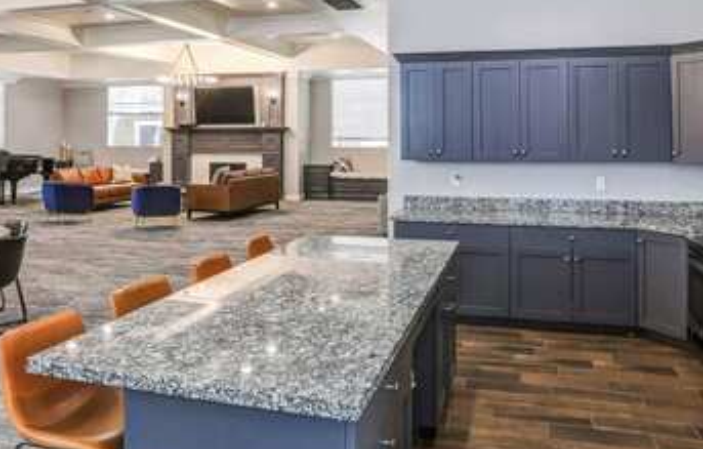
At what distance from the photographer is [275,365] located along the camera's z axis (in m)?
1.78

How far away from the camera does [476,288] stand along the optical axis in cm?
524

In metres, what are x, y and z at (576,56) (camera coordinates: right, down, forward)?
(1.77, -1.34, 5.15)

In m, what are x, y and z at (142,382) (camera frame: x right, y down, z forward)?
(-0.53, 0.39, 1.70)

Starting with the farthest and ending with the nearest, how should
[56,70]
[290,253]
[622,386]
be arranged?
[56,70]
[622,386]
[290,253]

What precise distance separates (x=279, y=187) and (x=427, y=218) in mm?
8796

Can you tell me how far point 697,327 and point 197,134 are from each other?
12533 mm

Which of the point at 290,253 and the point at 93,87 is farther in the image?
the point at 93,87

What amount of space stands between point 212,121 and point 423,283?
13.0 m

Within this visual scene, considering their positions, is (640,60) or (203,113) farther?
(203,113)

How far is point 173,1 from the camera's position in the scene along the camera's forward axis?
7.50 meters

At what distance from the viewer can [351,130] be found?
50.3ft

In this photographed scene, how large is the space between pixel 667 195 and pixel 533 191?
1.02 meters

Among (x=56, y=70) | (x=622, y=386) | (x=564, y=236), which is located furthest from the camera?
(x=56, y=70)

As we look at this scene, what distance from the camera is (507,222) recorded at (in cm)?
515

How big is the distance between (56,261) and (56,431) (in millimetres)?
6150

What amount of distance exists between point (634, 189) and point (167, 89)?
12292 mm

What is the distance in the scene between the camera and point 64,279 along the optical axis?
6.85 meters

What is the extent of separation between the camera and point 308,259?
333 centimetres

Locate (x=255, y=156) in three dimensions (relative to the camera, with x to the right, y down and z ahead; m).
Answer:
(-2.23, -1.59, 14.99)

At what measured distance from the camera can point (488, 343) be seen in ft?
16.2

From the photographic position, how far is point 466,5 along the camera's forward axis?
5.51 meters

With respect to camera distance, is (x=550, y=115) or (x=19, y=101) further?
(x=19, y=101)
